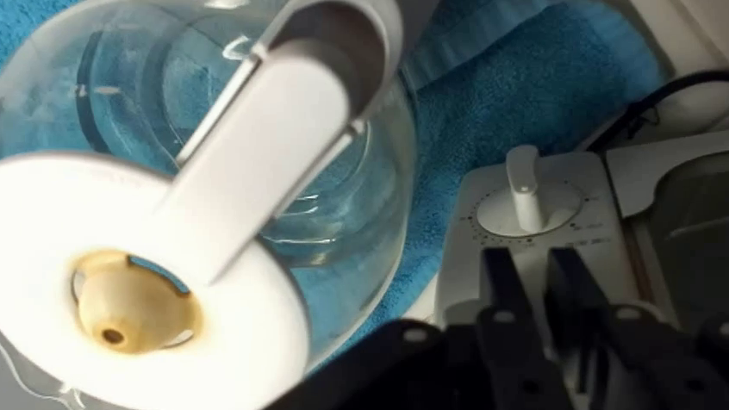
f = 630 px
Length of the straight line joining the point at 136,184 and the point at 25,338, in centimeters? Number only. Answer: 7.4
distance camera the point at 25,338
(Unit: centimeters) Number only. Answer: 19.7
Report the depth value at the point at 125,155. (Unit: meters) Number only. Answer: 0.164
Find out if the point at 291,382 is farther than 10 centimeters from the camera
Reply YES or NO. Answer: YES
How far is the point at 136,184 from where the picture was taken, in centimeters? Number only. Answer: 15.8
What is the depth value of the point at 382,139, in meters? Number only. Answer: 0.250
